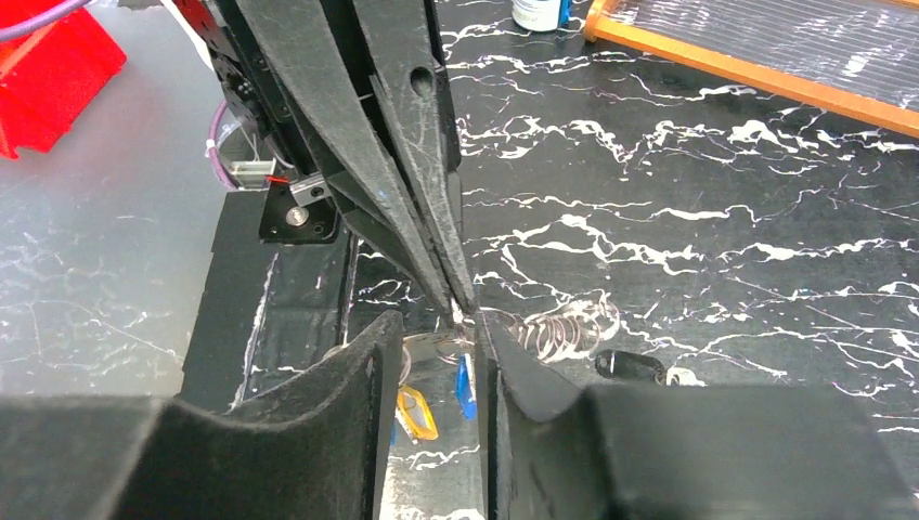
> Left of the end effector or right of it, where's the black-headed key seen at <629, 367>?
Right
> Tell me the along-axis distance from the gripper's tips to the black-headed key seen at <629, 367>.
Approx. 7.8 cm
